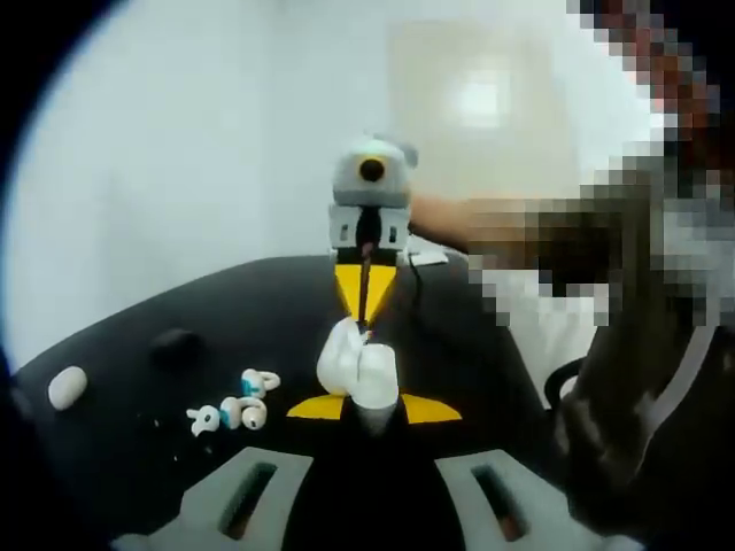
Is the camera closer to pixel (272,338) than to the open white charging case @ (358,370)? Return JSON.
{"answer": false}
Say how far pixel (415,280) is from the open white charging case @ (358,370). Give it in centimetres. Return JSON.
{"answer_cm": 29.7}
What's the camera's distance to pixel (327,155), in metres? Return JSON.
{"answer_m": 0.648}
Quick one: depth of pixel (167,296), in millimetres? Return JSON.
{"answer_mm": 377}
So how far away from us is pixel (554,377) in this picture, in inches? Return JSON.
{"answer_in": 13.4}
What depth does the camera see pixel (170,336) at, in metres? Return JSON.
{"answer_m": 0.164}
